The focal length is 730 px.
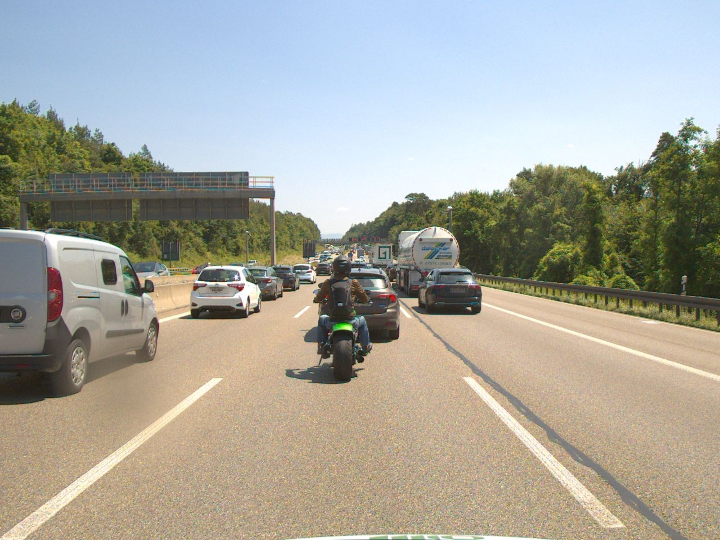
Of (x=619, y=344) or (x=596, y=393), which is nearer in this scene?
(x=596, y=393)

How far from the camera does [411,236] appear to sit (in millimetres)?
41565

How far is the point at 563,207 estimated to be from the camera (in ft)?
254

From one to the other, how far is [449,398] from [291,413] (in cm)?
193

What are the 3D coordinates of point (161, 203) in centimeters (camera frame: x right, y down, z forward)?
(-1741, -558, 6445)

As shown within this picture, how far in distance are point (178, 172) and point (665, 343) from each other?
5532 centimetres

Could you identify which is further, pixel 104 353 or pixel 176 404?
pixel 104 353

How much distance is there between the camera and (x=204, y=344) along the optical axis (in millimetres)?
14480

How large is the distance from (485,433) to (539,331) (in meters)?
11.5

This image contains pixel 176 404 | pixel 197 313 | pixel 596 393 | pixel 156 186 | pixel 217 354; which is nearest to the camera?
pixel 176 404

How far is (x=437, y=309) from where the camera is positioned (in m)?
26.2

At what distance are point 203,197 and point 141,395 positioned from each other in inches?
2214

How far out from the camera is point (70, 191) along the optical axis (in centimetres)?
6327

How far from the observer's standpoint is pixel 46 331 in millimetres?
8297

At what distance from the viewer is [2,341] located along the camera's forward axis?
27.0 feet

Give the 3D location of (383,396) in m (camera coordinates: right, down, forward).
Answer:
(0.28, 1.44, 8.69)

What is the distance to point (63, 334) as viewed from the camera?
8.41 metres

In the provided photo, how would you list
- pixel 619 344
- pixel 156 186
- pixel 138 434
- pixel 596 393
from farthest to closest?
pixel 156 186 → pixel 619 344 → pixel 596 393 → pixel 138 434

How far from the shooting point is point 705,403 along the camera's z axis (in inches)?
325

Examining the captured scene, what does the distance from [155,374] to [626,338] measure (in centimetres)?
1047

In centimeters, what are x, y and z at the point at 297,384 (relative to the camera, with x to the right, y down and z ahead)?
(-82, 143, 958)

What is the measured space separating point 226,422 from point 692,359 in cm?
869

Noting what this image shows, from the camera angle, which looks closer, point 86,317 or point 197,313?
point 86,317
